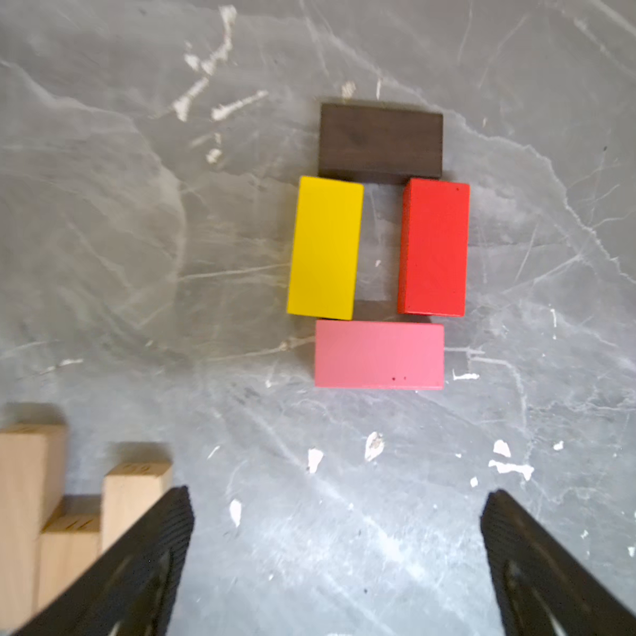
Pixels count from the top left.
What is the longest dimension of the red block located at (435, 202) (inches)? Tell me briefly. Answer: 2.3 in end to end.
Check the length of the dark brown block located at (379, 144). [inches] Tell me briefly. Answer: 2.3 in or so.
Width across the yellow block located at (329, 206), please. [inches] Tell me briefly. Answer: About 1.2 in across.
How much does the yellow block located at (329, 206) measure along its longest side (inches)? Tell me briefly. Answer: About 2.4 in.
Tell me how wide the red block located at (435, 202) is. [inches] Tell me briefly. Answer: My estimate is 1.2 in.
